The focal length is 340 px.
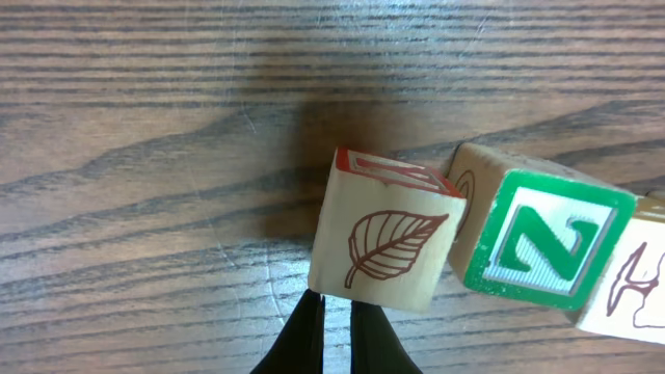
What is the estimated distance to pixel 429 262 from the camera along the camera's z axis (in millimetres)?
74

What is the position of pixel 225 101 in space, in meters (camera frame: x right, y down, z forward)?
(-0.031, -0.025, 0.096)

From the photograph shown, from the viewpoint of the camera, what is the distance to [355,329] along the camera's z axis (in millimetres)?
75

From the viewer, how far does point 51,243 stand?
0.111 m

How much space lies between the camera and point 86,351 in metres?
0.125

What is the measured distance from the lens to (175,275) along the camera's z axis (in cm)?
11.4

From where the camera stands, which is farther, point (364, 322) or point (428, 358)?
point (428, 358)

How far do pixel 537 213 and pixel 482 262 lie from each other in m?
0.016

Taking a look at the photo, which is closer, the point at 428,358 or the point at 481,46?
the point at 481,46

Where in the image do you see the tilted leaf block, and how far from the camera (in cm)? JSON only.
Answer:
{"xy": [384, 234], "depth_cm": 7.2}

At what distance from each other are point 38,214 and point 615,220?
16.1 centimetres

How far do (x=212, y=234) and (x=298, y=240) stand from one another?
0.092 ft

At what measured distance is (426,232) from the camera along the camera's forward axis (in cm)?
7.2

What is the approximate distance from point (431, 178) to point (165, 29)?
0.082 m

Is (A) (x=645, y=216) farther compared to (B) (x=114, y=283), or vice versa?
(B) (x=114, y=283)

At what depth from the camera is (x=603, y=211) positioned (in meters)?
0.072

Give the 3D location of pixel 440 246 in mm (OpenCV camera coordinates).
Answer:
(23, 13, 73)

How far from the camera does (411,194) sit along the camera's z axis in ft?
0.229
